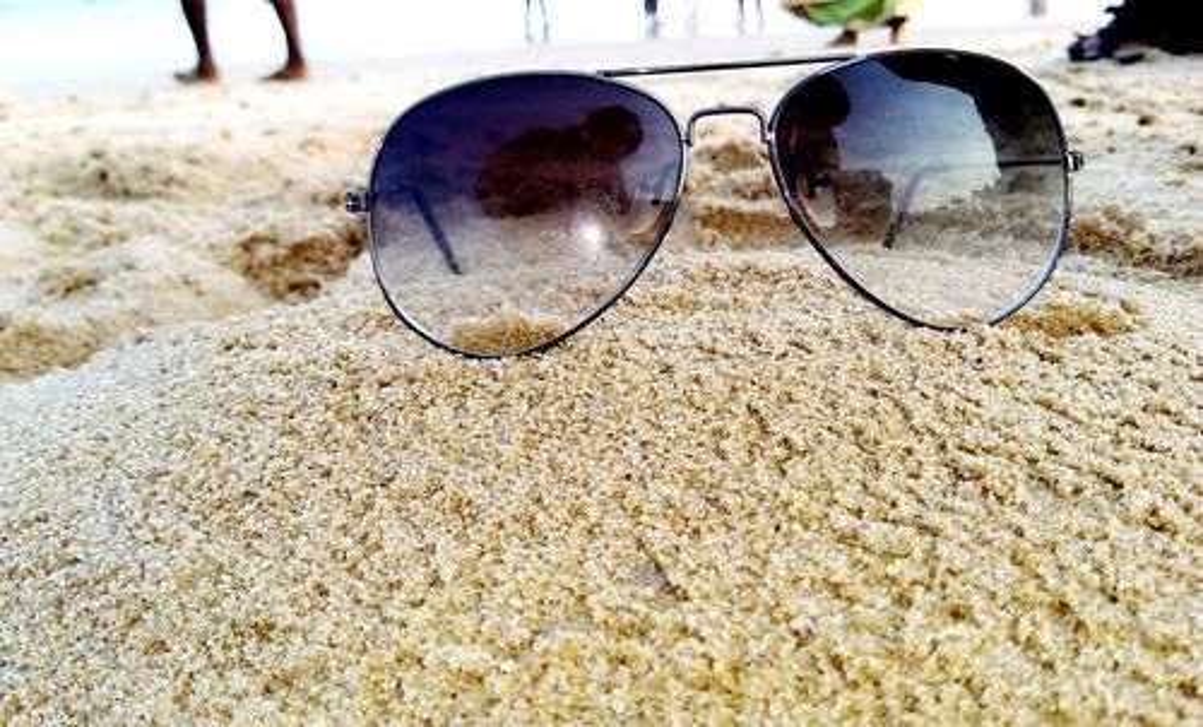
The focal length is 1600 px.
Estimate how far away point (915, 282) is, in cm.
31.8
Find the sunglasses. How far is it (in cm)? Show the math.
Pixel: (614, 188)
Edge pixels: (354, 210), (1076, 167)
Apparent span = √((1076 - 354)² + (210 - 167)²) = 723 px
Physical span ≈ 14.7 cm
Depth = focal length × physical span / apparent span = 1600 × 14.7 / 723 = 32.5 cm
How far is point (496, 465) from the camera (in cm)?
27.6
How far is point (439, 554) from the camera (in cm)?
25.9
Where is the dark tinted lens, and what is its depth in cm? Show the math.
Pixel: (520, 205)
Edge pixels: (381, 282), (674, 121)
Apparent span = √((674 - 381)² + (282 - 121)²) = 334 px
Physical span ≈ 6.8 cm
Depth = focal length × physical span / apparent span = 1600 × 6.8 / 334 = 32.6 cm
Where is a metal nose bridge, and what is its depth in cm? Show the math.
Pixel: (725, 111)
Edge pixels: (686, 121), (766, 119)
Apparent span = √((766 - 686)² + (121 - 119)²) = 80 px
Physical span ≈ 1.6 cm
Depth = focal length × physical span / apparent span = 1600 × 1.6 / 80 = 32.0 cm
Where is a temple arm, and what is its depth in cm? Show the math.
Pixel: (949, 167)
Edge pixels: (891, 217), (1062, 157)
Apparent span = √((1062 - 891)² + (217 - 157)²) = 181 px
Physical span ≈ 3.7 cm
Depth = focal length × physical span / apparent span = 1600 × 3.7 / 181 = 32.7 cm
